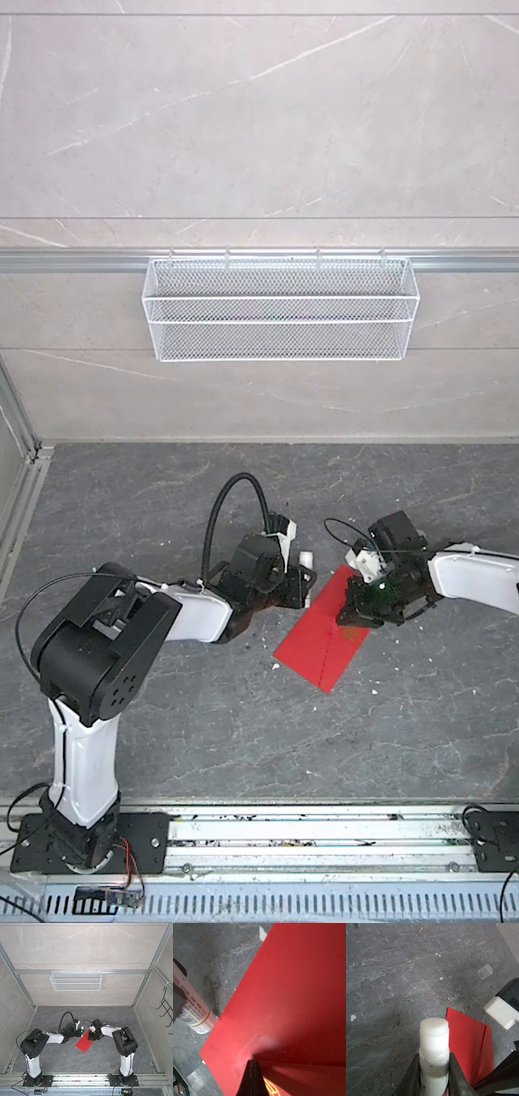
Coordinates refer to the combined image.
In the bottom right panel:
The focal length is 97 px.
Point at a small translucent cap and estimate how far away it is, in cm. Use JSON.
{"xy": [485, 971], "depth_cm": 23.3}
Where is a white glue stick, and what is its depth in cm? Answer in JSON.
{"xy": [433, 1036], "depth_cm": 6.6}
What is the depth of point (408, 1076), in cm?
6.9
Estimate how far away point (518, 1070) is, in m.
0.104
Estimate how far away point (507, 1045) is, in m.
0.210
